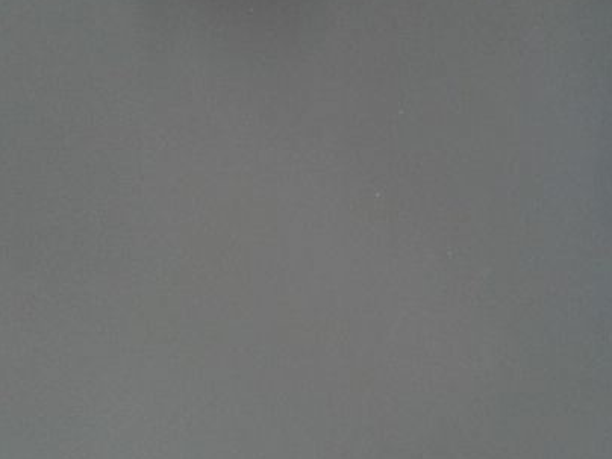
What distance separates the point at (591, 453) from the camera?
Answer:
371 millimeters
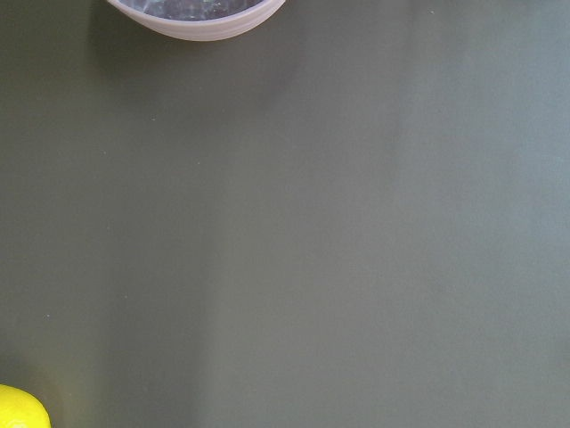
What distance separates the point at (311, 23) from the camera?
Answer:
390 millimeters
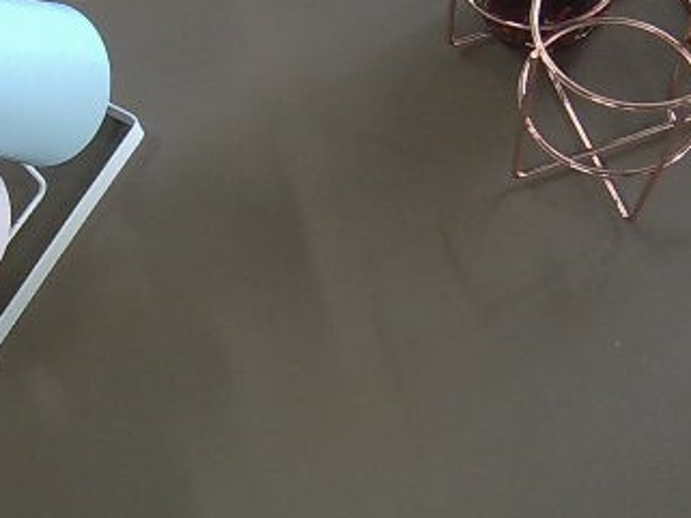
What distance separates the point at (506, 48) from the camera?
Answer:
556 millimeters
